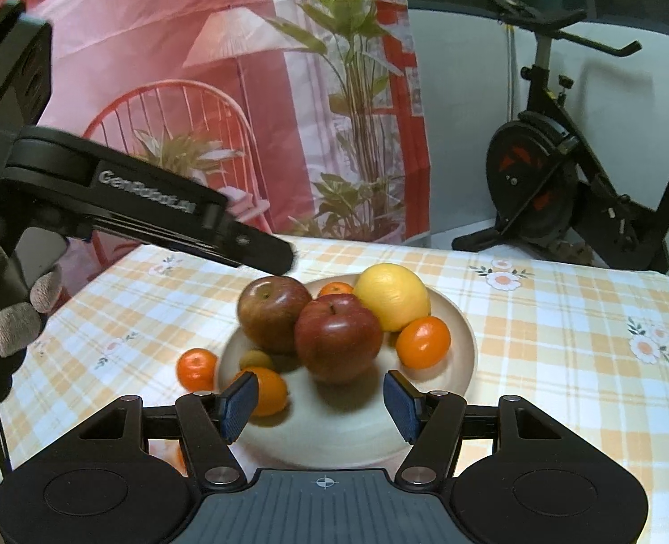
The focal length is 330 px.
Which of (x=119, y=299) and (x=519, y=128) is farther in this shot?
(x=519, y=128)

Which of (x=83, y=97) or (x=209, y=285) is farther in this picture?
(x=83, y=97)

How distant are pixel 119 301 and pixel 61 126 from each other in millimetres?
425

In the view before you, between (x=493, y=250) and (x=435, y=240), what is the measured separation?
0.255 m

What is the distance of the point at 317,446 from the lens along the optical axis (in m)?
0.194

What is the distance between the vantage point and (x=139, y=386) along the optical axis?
0.870 feet

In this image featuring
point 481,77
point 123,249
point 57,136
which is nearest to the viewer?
point 57,136

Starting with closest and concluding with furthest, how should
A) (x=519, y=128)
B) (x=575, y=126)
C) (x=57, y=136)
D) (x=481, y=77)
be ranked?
(x=57, y=136) → (x=575, y=126) → (x=519, y=128) → (x=481, y=77)

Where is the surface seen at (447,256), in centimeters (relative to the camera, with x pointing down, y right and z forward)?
(-1.9, 13.3, 37.9)

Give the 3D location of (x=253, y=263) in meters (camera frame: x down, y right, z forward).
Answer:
(-0.004, -0.039, 0.157)

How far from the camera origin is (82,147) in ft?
0.233

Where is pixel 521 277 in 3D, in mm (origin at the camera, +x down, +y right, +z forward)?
(2, 201, 320)

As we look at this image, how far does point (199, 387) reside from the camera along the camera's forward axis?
0.238 metres

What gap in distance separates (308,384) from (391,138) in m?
0.781

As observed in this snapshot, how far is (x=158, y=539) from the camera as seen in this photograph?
0.033 meters

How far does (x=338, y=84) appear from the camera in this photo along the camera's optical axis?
2.391 feet

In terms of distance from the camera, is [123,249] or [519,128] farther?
[519,128]

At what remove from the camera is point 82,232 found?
113mm

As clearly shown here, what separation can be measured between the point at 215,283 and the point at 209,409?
0.332 m

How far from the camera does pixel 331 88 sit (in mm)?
726

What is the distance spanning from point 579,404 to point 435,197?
1.279m

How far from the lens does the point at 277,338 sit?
0.246 m

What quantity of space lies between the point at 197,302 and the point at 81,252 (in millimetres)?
462
